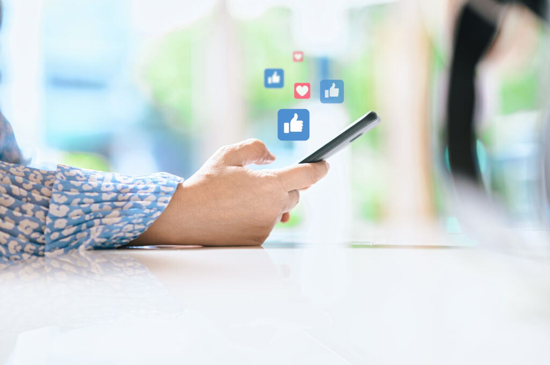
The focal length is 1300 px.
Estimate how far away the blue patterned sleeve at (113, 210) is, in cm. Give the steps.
Endpoints: (49, 205), (168, 205)
Real span ≈ 10.4 cm
Span in the image = 168 − 49 = 119 px
Distance = focal length × real span ÷ span in the image = 1300 × 10.4 ÷ 119 = 113.6 cm
